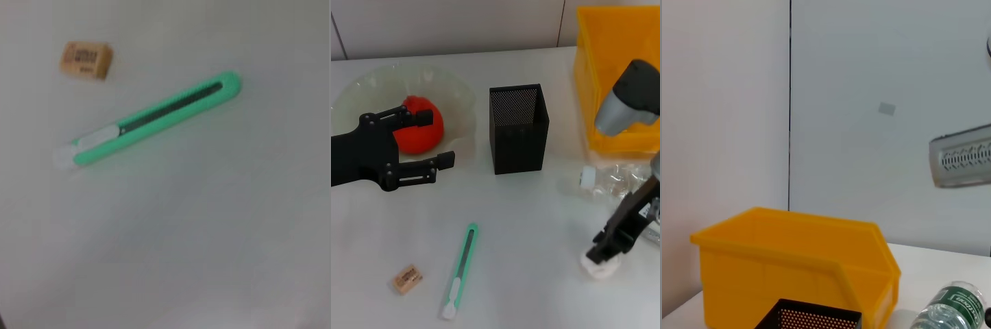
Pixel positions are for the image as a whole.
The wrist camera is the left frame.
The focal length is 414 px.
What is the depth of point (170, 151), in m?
0.26
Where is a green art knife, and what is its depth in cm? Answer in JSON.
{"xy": [153, 120], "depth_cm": 26.0}
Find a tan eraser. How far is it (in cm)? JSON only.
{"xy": [87, 59], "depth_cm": 28.4}
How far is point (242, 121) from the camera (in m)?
0.25
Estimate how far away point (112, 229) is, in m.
0.26
